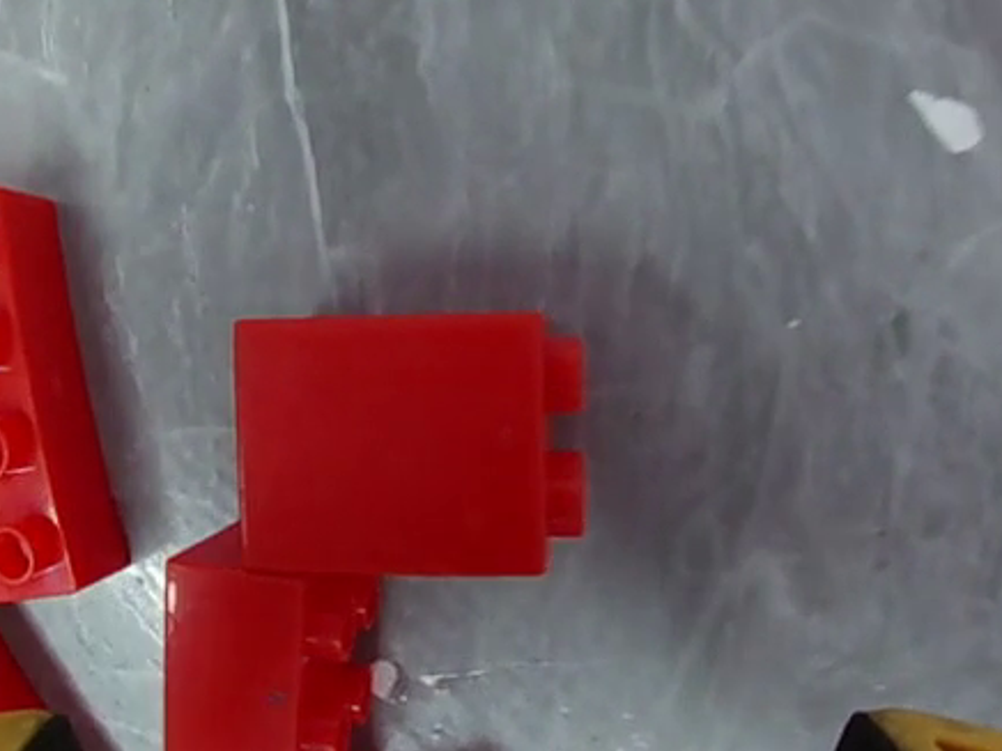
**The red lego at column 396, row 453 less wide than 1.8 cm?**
no

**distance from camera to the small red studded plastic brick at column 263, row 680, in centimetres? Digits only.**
12

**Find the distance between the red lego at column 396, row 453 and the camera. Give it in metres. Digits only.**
0.11

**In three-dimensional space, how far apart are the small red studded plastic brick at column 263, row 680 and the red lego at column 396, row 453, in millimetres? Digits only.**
36

